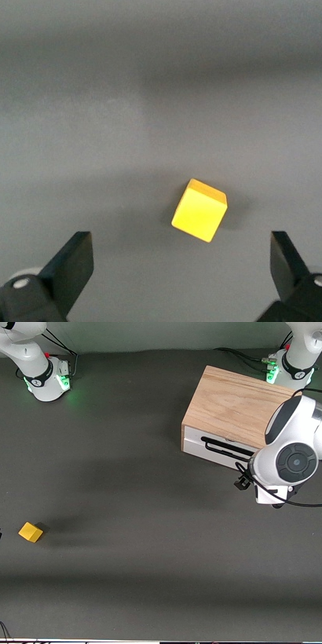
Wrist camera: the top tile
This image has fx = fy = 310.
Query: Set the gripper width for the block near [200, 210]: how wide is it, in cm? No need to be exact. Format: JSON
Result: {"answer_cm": 5}
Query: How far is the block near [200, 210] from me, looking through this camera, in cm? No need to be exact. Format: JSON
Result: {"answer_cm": 34}
